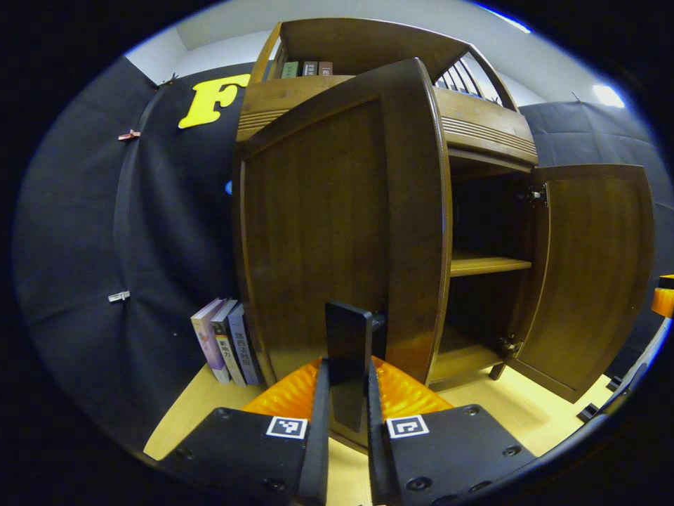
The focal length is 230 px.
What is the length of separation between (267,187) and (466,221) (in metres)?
0.574

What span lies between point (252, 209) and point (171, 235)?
1.985ft

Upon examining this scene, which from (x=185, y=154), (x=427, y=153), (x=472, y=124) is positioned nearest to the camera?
(x=427, y=153)

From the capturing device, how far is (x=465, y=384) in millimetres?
420

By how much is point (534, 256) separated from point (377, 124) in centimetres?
42.4

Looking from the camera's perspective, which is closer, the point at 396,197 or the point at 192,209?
the point at 396,197

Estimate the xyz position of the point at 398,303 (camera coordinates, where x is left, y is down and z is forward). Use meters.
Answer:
(-0.038, 0.036, 0.133)

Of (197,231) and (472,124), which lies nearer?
(472,124)

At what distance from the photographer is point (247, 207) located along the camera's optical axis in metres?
0.292

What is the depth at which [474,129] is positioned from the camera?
0.907 ft

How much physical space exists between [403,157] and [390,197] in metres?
0.029

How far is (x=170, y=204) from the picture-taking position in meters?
0.627

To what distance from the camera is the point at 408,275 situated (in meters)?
0.125

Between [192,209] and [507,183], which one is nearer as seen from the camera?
[507,183]

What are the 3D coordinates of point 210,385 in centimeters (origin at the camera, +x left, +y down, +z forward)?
(35.7, 41.6, 45.1)

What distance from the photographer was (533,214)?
0.309m

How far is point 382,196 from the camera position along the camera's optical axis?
0.138 meters

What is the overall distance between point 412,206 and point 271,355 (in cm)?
33.4

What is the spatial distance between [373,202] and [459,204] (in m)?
0.600

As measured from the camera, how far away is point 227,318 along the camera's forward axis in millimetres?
459

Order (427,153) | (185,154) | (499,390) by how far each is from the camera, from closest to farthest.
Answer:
1. (427,153)
2. (499,390)
3. (185,154)

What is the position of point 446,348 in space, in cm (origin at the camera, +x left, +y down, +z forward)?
(-29.3, 29.1, 50.5)

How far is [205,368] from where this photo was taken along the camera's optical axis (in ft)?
1.725
